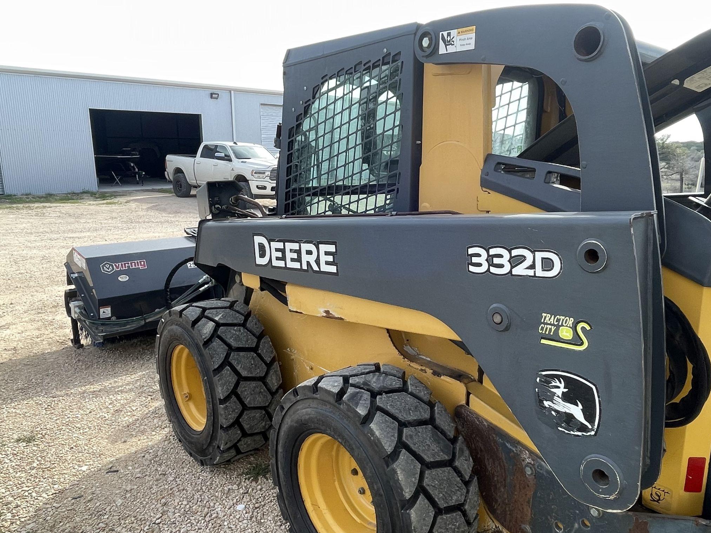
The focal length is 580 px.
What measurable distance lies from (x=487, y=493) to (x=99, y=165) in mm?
29655

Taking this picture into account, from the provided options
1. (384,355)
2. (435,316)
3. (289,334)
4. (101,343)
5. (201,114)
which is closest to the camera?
(435,316)

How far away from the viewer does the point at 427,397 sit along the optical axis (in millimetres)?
2047

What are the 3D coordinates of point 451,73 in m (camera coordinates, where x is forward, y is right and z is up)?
(2.12, 0.35, 0.70)

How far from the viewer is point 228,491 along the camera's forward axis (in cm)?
299

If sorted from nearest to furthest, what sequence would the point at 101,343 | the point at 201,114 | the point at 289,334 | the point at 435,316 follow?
the point at 435,316 < the point at 289,334 < the point at 101,343 < the point at 201,114

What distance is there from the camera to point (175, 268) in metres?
4.80

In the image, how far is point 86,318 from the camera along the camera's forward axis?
4.85 m

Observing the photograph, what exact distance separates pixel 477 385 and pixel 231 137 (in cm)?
2427

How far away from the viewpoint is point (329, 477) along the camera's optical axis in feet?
7.75

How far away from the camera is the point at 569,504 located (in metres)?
1.76

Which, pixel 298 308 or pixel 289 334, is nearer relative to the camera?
pixel 298 308

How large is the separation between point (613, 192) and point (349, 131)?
1296 millimetres

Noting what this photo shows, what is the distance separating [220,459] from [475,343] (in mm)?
1834

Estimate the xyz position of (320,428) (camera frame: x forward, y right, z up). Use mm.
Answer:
(2100, -127, -587)

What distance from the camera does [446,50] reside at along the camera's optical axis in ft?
6.61

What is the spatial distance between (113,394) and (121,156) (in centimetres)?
2433

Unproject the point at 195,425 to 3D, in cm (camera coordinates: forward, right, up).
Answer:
(336, -92, -92)

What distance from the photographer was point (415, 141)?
7.32ft

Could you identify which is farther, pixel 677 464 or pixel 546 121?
pixel 546 121

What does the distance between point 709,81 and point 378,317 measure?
55.3 inches

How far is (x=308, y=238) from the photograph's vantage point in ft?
7.78

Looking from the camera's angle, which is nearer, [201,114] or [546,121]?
[546,121]
